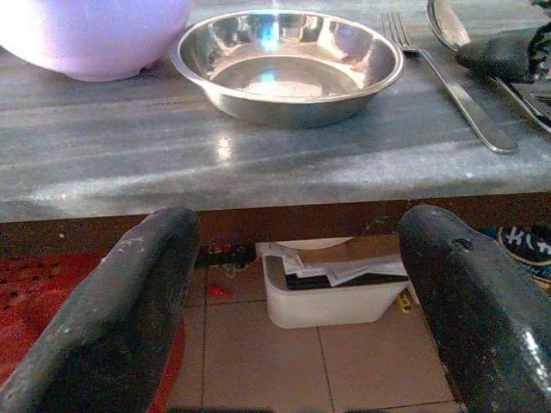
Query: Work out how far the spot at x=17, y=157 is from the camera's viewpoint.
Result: 0.184 m
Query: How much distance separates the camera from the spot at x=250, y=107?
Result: 0.185 m
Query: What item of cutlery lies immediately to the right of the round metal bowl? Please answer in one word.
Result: Fork
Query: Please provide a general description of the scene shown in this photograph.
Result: A grey, streaked surface holds a shiny metal bowl, part of a pale purple rounded object, and some metal cutlery. Below the surface, a white container holding papers stands on a tiled floor, with a red object to the left. Two dark gripper fingers extend into the view from the lower part of the image.
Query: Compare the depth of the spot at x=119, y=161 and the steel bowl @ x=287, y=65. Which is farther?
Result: the steel bowl @ x=287, y=65
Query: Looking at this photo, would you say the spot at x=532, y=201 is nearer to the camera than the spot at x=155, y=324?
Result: no
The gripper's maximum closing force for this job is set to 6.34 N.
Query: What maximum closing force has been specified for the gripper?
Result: The specified maximum closing force is 6.34 N.
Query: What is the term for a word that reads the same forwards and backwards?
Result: A palindrome
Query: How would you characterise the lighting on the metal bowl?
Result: Bright, with shiny reflections
